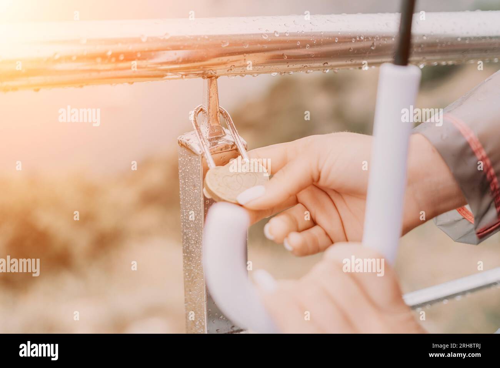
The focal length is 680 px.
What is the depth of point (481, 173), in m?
0.641
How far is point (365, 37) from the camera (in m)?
0.593
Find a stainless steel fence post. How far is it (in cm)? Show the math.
Pixel: (197, 214)
Endpoints: (197, 332), (205, 79)
Span in the image = √((205 - 197)² + (332 - 79)²) = 253 px
Real span ≈ 20.6 cm
Depth = focal length · real span / span in the image = 680 · 20.6 / 253 = 55.4 cm
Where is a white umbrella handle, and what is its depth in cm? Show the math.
Pixel: (390, 158)
Endpoints: (379, 252), (399, 66)
Span in the image = √((399 - 379)² + (252 - 66)²) = 187 px
Real span ≈ 10.9 cm
Depth = focal length · real span / span in the image = 680 · 10.9 / 187 = 39.6 cm
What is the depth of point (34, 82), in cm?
50.4
